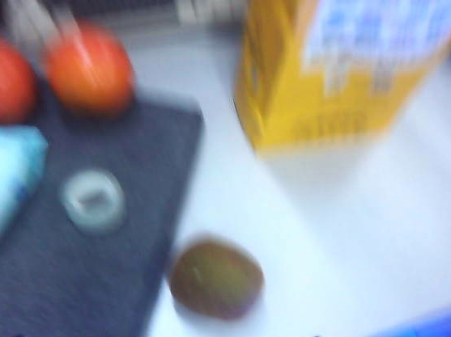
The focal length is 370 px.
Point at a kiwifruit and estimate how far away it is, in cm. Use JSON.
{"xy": [217, 276], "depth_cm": 25.5}
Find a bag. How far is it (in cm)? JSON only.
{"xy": [342, 73], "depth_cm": 30.1}
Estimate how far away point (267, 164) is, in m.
0.37
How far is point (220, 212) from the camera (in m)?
0.34
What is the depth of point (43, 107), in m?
0.36
